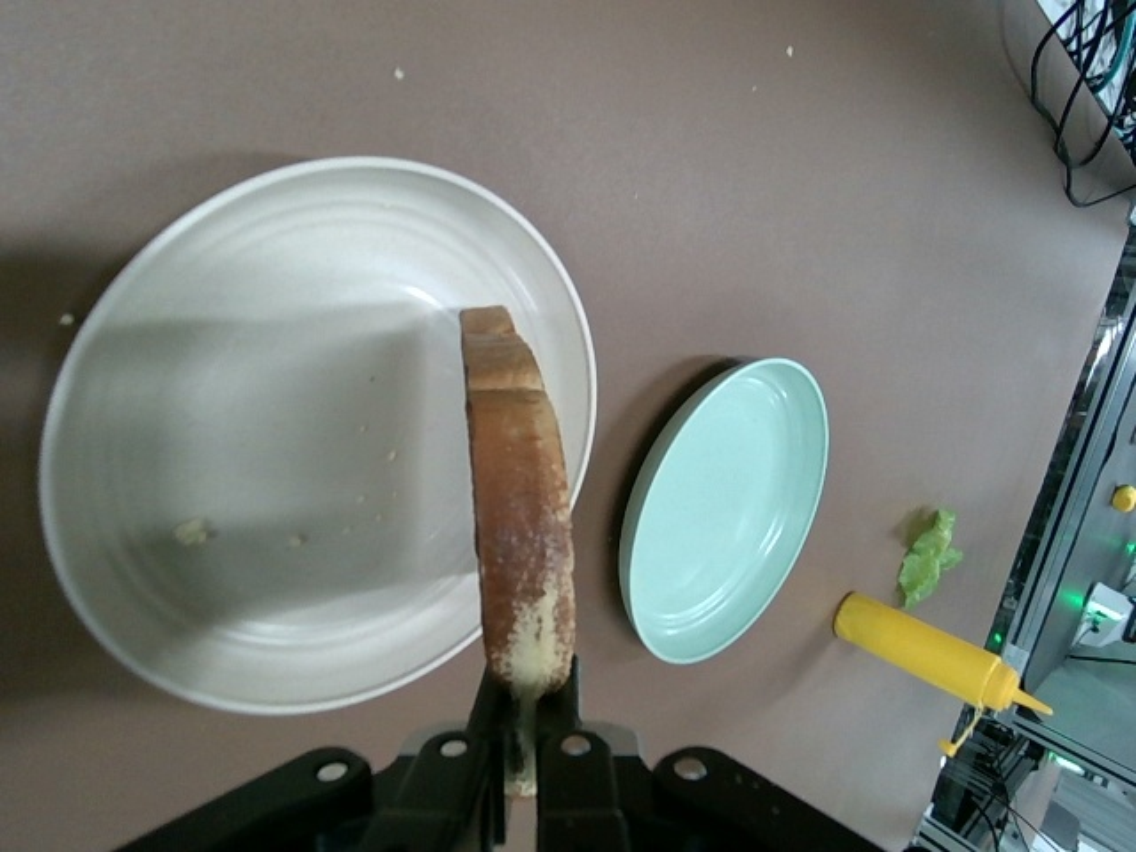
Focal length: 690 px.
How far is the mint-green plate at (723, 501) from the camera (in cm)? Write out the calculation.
Actual span: about 19.5 cm
Edges: (656, 654), (787, 361)
Span in the image = sqrt((787 - 656)^2 + (654 - 361)^2) = 321 px
Distance from the camera = focal length * actual span / span in the image = 690 * 19.5 / 321 = 41.9 cm
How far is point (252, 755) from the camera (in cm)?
27.5
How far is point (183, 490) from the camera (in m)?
0.220
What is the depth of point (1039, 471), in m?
1.111
